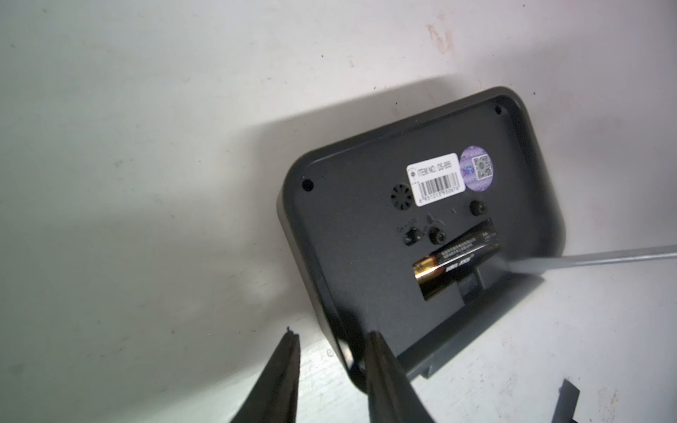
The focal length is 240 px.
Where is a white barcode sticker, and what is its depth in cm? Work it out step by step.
Location: (435, 179)
Edge pixels: (430, 159), (442, 198)
Size in pixels = √((442 - 430)² + (198 - 159)²) = 41 px
True size ≈ 1.9 cm
Depth = focal length × true size / size in pixels = 240 × 1.9 / 41 = 11.1 cm
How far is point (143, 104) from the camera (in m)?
0.11
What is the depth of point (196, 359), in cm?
11.0
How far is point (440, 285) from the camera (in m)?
0.12
